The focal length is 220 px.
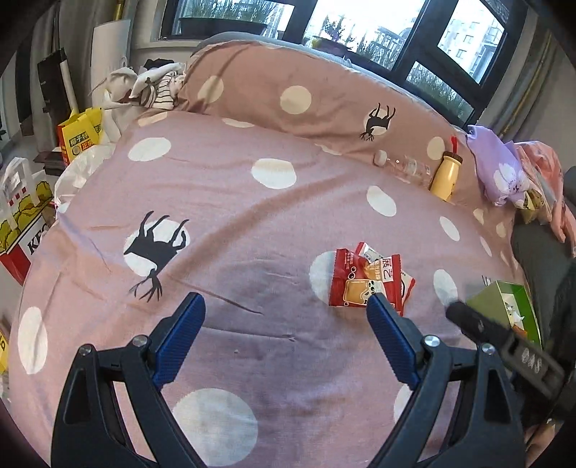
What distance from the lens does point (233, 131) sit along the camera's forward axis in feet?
1.213

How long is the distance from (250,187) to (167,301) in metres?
0.178

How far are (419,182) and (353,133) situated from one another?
0.214 metres

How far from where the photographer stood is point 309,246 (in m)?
0.258

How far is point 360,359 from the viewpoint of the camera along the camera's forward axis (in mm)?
187

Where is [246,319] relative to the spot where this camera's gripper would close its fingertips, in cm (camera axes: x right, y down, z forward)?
(-3.8, 4.0, 5.4)

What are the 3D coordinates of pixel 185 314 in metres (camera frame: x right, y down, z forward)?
(-0.047, 0.036, 0.089)

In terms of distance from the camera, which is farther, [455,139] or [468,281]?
[455,139]

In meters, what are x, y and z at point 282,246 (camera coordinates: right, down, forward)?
(-0.007, 0.011, 0.246)

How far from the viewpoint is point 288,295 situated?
0.212 m

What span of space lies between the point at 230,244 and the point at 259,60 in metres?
0.416

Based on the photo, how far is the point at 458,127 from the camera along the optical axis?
520 mm

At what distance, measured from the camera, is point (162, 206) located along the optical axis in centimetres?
22.3

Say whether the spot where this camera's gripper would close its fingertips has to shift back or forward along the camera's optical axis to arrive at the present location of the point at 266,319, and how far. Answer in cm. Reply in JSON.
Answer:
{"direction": "forward", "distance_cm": 6.0}

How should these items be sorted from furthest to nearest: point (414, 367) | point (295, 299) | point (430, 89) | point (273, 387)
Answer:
point (430, 89), point (295, 299), point (273, 387), point (414, 367)

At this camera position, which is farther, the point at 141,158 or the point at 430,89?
the point at 430,89

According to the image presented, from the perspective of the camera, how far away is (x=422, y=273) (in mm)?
288

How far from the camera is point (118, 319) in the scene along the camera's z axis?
0.445 ft

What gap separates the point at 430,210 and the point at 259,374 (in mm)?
469

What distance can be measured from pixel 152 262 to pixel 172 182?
0.117 metres

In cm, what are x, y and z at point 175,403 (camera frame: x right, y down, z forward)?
(-8.7, 13.0, 11.7)

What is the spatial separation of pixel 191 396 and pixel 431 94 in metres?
1.595

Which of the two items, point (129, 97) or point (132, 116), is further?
point (132, 116)

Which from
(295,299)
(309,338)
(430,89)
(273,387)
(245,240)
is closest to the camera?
(273,387)

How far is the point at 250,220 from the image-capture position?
0.250m

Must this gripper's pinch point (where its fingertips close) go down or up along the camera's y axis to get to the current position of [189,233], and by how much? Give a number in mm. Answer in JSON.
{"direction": "up", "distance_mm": 38}

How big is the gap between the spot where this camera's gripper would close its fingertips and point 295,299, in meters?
0.086
